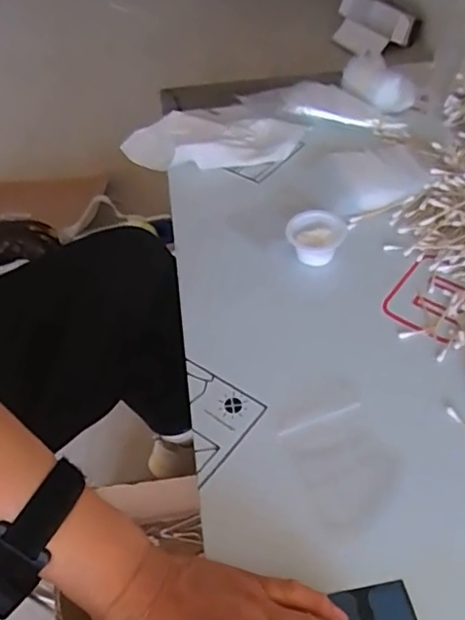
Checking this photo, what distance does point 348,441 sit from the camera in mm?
406

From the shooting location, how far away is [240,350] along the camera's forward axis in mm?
481

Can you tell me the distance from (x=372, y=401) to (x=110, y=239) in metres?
0.29

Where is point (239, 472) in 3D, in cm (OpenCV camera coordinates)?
(0.5, 11.7, 39.6)

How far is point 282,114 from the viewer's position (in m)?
0.68

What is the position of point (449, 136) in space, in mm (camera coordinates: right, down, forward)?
(234, -187, 620)

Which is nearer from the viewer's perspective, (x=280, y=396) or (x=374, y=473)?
(x=374, y=473)

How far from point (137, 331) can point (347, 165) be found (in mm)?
273

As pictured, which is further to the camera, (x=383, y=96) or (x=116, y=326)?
(x=383, y=96)

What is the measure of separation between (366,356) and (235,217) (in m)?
0.21

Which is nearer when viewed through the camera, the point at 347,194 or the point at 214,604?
the point at 214,604

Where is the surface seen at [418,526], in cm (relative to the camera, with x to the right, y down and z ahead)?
(12.6, 14.6, 36.6)

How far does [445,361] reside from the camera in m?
0.44

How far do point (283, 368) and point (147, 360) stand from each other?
0.597 ft

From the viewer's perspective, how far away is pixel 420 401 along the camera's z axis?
0.42m

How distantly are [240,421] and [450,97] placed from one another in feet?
1.47

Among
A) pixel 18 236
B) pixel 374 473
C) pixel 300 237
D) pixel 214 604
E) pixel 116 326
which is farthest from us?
pixel 18 236

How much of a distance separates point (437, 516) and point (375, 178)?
0.33 metres

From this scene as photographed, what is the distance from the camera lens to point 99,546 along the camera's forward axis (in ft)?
1.01

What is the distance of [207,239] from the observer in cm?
57.5

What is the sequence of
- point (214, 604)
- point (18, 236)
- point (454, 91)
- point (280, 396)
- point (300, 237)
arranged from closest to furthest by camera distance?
point (214, 604)
point (280, 396)
point (300, 237)
point (454, 91)
point (18, 236)

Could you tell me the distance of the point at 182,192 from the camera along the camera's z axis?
61.1 cm

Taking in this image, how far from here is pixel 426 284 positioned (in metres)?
0.50
